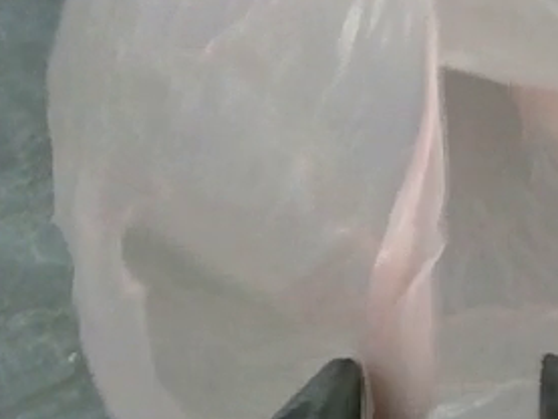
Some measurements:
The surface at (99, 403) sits 451 millimeters from the camera.
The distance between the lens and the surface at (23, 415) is 440 millimeters.
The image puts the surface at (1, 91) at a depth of 493 millimeters.
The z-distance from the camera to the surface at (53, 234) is 474 millimeters.
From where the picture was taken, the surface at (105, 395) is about 444 millimeters away.
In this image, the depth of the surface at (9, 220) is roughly 471 millimeters.
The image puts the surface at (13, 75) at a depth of 498 millimeters.
